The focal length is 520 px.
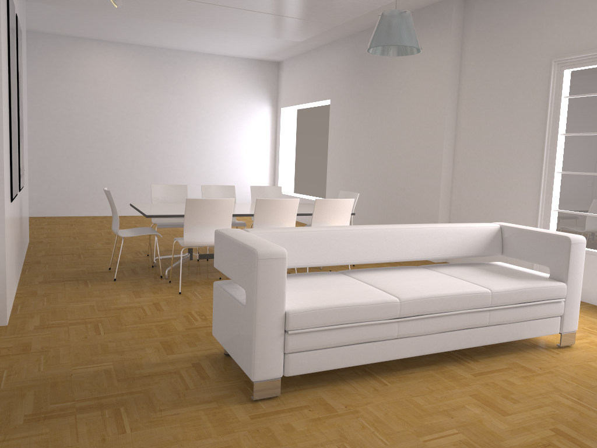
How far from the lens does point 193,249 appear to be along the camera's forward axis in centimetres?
730

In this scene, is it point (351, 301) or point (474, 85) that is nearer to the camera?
point (351, 301)

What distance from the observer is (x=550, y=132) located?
220 inches

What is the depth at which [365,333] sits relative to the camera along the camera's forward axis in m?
3.06

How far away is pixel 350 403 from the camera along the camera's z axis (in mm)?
2867

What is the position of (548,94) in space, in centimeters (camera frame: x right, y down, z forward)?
(271, -129, 561)

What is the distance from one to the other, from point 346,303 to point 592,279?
3.46 meters

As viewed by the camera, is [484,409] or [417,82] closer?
[484,409]

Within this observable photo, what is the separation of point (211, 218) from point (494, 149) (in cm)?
360

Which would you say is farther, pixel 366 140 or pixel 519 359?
pixel 366 140

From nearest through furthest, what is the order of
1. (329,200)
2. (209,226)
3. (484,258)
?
(209,226) → (329,200) → (484,258)

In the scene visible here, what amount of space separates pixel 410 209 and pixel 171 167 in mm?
5706

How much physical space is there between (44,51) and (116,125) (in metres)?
1.85

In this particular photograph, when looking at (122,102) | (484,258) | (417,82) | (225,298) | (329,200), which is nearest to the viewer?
(225,298)

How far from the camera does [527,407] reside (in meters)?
2.90

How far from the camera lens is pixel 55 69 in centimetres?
994

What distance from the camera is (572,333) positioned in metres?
3.90

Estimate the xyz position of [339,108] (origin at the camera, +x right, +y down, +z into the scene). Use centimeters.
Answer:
(74, -190, 936)

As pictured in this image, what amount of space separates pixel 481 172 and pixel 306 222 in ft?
15.3

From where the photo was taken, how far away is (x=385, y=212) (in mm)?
8106

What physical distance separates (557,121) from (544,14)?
3.96ft

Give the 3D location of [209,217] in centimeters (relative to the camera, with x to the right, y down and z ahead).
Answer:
(-86, 5, 498)

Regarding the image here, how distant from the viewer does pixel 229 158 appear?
11607 millimetres
